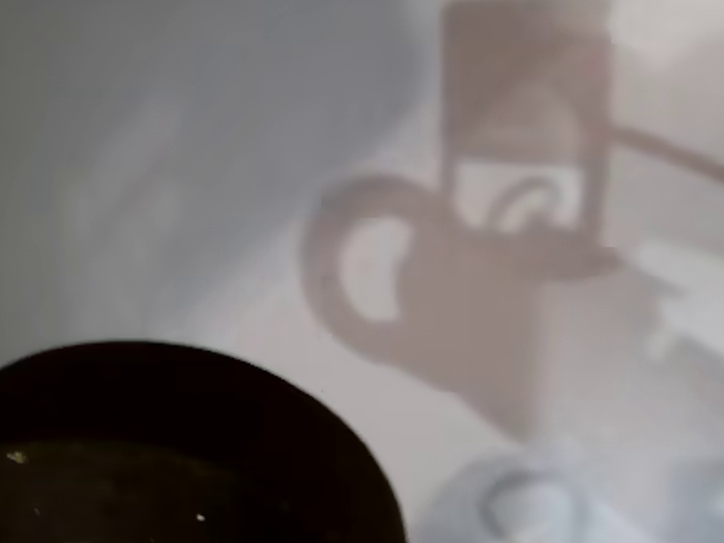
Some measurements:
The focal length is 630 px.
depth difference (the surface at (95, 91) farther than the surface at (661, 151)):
12.8 cm
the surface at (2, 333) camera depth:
36.5 cm
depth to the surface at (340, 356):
23.9 cm
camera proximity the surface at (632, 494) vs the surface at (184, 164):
The surface at (632, 494)
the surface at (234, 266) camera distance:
26.1 cm
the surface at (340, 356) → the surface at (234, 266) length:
6.1 cm
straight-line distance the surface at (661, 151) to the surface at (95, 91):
25.0 cm
